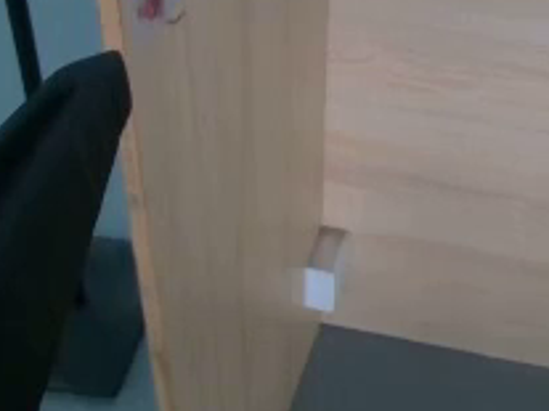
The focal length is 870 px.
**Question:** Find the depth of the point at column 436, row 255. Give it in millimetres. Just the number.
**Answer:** 1189

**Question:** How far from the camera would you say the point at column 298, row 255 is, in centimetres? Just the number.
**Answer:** 112.2

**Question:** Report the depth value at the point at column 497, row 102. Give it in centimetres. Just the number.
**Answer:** 98.5

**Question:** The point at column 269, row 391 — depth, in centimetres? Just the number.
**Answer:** 113.5

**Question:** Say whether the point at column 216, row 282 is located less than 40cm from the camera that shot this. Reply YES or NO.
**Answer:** NO

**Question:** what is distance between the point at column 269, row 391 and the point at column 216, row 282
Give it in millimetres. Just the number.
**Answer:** 339

